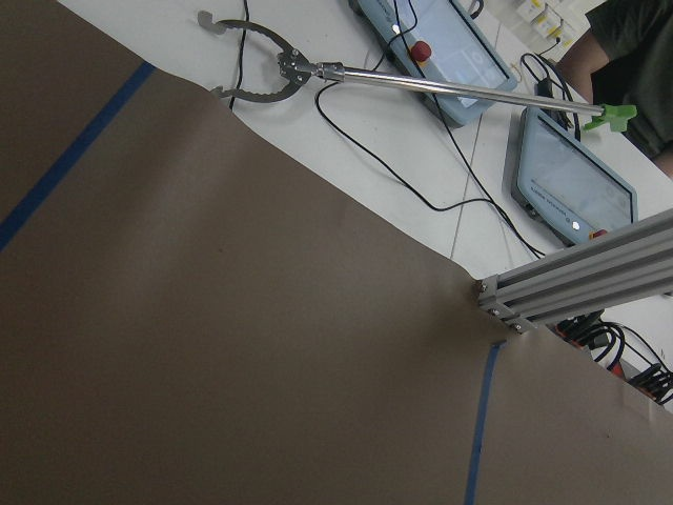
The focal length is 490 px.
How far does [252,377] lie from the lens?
0.346 meters

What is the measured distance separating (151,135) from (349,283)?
196 mm

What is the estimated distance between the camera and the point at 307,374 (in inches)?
14.50

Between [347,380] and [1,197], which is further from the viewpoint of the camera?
[347,380]

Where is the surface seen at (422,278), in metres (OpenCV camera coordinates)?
(0.081, 0.022, 0.465)

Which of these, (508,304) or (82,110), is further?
(508,304)

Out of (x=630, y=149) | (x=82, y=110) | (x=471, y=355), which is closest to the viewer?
(x=82, y=110)

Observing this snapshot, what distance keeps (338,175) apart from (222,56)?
19.1cm

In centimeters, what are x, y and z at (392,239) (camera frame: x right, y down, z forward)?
(5.3, -1.5, 46.3)

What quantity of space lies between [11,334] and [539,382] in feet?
1.515

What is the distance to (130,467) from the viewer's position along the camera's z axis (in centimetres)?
28.8

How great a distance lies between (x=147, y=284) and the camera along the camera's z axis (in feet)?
1.082

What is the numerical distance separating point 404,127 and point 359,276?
34.3cm

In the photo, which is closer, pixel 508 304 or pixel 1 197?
pixel 1 197

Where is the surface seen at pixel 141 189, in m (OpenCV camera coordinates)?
(-0.140, -0.047, 0.350)

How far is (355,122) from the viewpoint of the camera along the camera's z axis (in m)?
0.648

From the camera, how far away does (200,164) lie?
382mm

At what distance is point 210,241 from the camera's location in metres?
0.365

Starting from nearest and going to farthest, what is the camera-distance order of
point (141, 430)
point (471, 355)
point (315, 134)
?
point (141, 430), point (471, 355), point (315, 134)

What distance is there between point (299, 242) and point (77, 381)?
18.9 cm

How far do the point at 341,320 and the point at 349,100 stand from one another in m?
0.365

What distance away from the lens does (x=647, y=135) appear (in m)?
1.300

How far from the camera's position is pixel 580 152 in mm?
884
